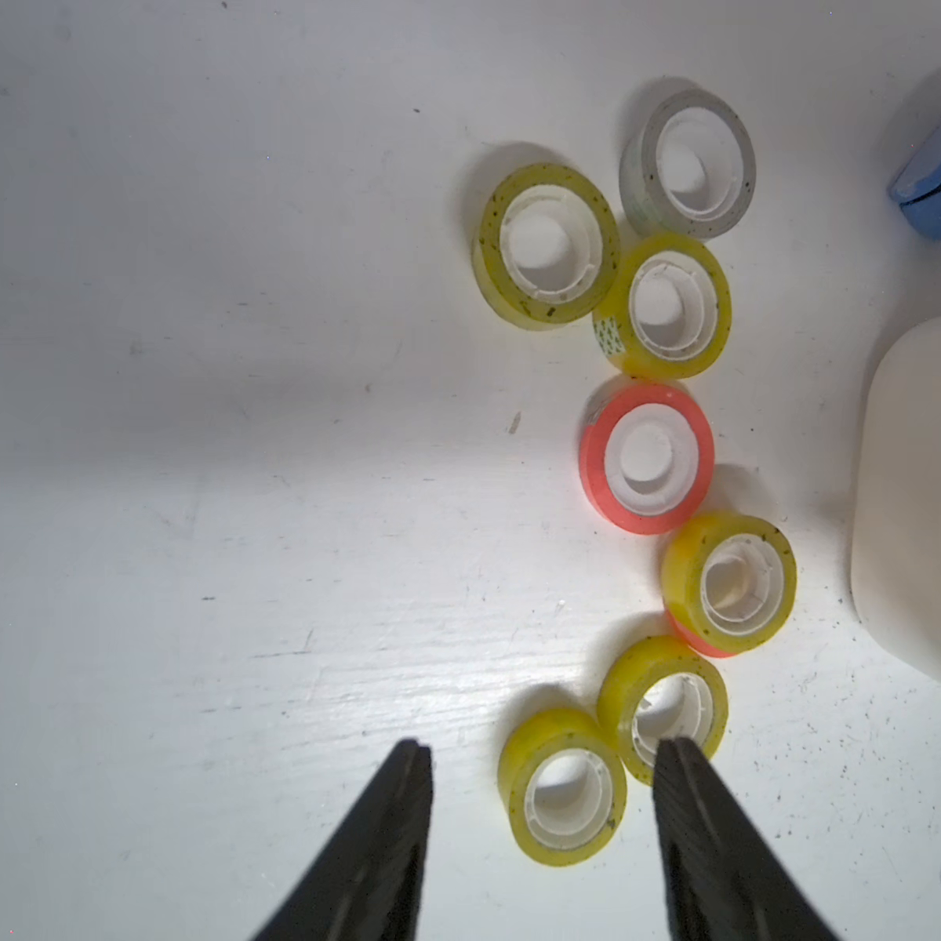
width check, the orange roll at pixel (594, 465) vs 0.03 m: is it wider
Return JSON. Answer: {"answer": true}
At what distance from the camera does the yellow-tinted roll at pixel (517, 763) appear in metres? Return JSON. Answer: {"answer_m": 0.19}
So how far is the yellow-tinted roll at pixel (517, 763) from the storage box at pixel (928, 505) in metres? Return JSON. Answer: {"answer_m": 0.18}
